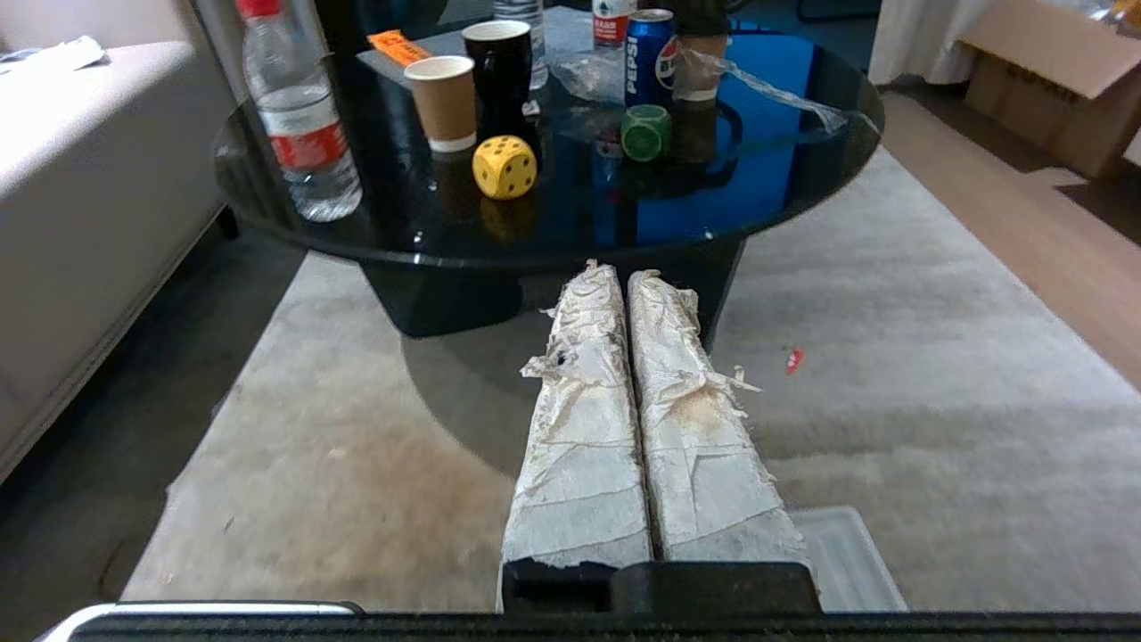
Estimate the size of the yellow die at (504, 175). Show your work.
True span: about 6.5 cm
Edges: (504, 135), (504, 199)
Apparent span = 199 - 135 = 64 px
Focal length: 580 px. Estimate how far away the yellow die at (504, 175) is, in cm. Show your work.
Depth = focal length * true span / apparent span = 580 * 6.5 / 64 = 58.9 cm
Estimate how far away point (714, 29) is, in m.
0.731
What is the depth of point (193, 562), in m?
0.787
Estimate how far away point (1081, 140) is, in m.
1.436
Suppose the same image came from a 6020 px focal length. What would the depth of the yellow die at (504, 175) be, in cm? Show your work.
Depth = focal length * true span / apparent span = 6020 * 6.5 / 64 = 611.4 cm
